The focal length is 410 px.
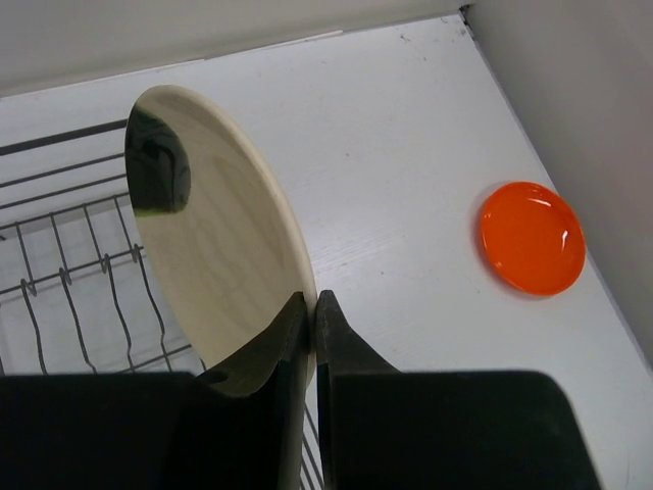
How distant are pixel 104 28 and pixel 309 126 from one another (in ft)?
0.792

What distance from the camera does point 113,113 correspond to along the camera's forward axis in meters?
0.457

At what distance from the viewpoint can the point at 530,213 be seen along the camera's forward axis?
1.733 feet

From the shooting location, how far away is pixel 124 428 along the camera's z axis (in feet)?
0.102

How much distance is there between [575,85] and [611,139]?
88 mm

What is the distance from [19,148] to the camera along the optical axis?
0.338 m

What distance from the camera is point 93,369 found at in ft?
1.267

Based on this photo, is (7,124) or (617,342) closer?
(7,124)

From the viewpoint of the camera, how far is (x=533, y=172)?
560 millimetres

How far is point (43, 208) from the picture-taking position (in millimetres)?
415

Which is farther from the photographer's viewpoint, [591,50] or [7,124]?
[591,50]

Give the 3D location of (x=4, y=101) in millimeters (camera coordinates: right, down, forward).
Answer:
(-354, -160, 436)

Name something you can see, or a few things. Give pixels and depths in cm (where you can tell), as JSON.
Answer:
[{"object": "orange plate", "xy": [533, 236], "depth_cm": 52.1}, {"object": "black wire dish rack", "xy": [61, 276]}, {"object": "cream plate", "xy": [209, 235], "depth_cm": 19.8}]

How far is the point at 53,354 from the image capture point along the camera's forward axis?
0.383m

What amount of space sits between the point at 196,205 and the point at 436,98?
1.510 ft

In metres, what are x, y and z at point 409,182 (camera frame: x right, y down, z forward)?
(0.103, -0.084, 0.514)

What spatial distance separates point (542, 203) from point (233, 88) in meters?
0.428

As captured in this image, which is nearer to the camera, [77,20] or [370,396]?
[370,396]
